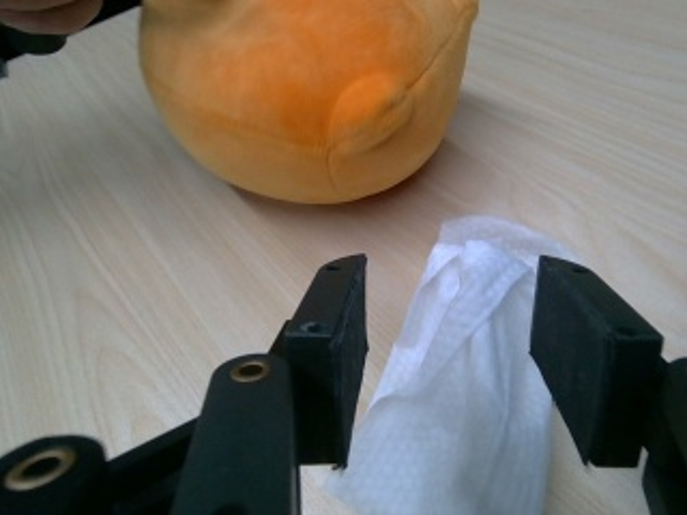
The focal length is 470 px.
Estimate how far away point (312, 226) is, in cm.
22.3
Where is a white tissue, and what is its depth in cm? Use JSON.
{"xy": [447, 455], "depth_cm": 13.7}
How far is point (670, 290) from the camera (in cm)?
17.0
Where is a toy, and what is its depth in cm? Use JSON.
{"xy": [305, 86], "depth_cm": 16.8}
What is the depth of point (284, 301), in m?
0.196
